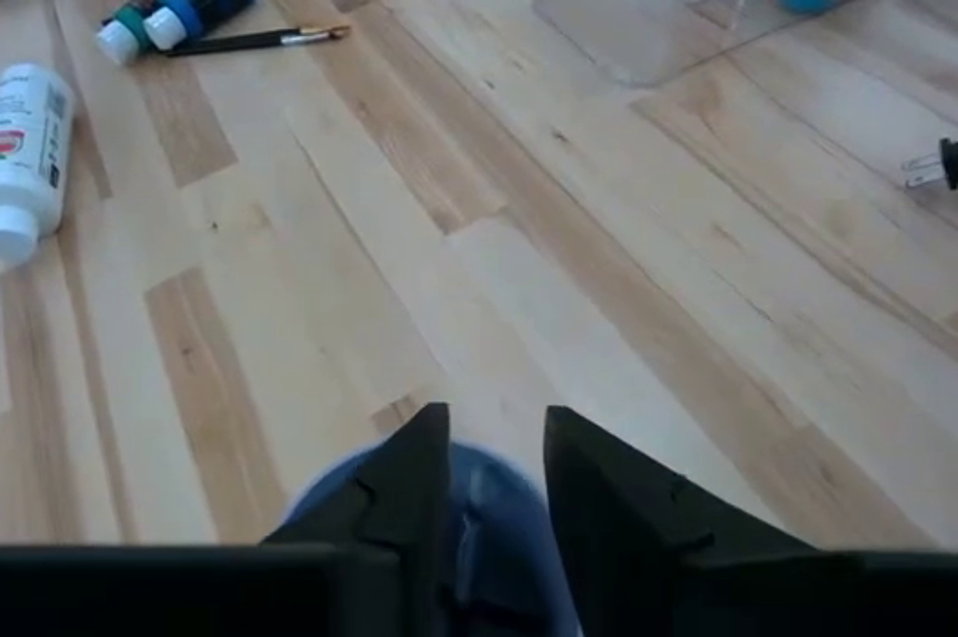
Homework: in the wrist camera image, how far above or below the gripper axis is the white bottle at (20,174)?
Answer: 1.7cm up.
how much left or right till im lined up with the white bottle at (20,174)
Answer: 28.0cm to the left.
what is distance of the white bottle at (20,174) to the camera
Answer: 37.2cm.
